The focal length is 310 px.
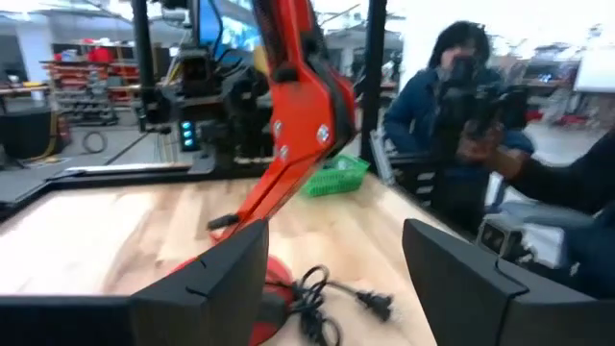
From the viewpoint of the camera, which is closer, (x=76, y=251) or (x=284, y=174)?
(x=284, y=174)

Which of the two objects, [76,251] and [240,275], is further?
[76,251]

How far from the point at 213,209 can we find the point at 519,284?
0.56 m

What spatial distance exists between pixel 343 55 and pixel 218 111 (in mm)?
5024

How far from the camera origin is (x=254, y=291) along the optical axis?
0.283 feet

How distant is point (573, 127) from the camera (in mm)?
3749

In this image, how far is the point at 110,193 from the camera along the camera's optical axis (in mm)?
635

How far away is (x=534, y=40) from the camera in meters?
3.69

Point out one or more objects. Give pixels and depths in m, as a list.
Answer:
- green tray (336, 175): 0.634 m

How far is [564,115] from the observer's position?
147.94 inches

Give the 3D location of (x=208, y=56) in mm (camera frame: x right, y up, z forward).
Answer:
(-176, 206, 534)

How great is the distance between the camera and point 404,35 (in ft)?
13.83

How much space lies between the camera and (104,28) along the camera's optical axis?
4.09 meters

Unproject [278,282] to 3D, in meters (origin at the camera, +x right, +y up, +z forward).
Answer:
(-0.034, -0.112, 0.328)

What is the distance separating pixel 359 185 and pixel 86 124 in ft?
15.95

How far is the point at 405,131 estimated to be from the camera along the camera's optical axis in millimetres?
1293

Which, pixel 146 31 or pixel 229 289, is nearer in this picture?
pixel 229 289

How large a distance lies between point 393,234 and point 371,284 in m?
0.14
